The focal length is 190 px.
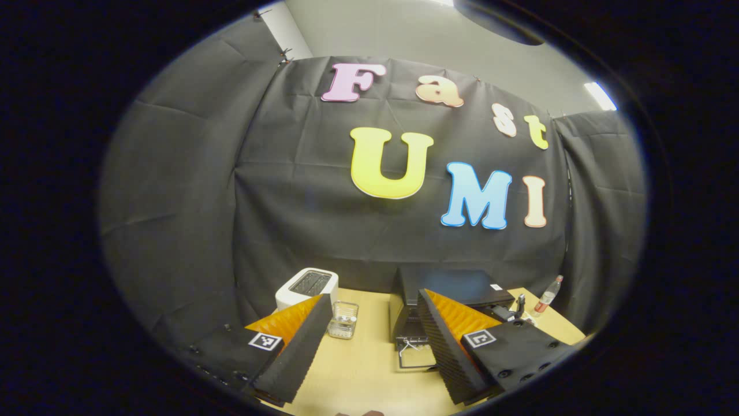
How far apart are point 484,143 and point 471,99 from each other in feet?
0.93

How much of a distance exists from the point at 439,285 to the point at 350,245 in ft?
1.31

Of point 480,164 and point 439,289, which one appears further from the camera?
point 480,164

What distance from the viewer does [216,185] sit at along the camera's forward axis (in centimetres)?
56.4

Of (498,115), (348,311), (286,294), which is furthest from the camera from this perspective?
(498,115)

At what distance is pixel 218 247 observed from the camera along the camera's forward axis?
0.59 meters

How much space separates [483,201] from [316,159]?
77.9 centimetres

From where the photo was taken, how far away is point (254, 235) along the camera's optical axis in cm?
71.8

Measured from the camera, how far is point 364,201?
737 millimetres

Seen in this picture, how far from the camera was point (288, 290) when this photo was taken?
423mm

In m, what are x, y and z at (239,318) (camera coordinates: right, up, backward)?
(-0.705, -0.645, -0.646)

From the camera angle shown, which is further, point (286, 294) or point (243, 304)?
point (243, 304)

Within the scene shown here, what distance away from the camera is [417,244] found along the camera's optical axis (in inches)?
29.92

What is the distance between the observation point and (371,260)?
2.474 ft

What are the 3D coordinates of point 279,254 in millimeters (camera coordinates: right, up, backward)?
(-407, -212, -739)

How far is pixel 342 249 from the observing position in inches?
29.38

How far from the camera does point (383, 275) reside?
760 mm

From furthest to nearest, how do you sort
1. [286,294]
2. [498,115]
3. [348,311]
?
1. [498,115]
2. [348,311]
3. [286,294]

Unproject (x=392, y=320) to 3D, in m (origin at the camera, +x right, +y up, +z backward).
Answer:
(0.067, -0.364, -0.458)

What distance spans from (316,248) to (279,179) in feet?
1.20

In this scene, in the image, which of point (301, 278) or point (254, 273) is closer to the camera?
point (301, 278)

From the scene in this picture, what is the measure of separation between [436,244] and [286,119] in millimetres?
941

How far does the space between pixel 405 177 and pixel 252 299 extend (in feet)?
3.47
